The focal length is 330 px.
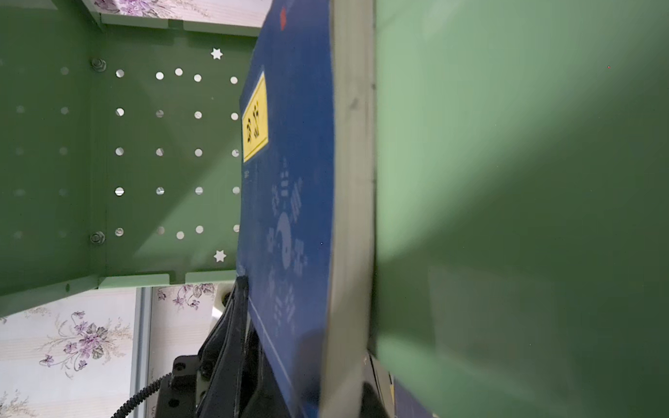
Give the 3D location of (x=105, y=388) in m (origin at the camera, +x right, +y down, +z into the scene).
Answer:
(-0.483, 0.353, 0.643)

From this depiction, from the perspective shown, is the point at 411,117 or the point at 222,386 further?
the point at 222,386

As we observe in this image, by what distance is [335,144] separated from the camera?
77mm

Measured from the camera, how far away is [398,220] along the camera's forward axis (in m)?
0.074

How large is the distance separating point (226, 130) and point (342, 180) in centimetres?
22.5

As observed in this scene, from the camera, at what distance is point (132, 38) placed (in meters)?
0.255

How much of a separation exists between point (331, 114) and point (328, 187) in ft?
0.054

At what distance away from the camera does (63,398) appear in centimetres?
61.8

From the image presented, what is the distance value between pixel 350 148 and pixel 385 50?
22 mm

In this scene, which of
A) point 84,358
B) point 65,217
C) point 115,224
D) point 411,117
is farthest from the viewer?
point 84,358

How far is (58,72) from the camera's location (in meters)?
0.217

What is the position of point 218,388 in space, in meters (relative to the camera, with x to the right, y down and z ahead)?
(-0.066, 0.096, 0.180)

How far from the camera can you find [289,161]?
0.109m

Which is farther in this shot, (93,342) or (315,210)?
(93,342)

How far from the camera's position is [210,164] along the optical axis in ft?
0.880

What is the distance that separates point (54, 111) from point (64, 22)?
0.060 meters

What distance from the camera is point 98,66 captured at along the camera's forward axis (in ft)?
0.811
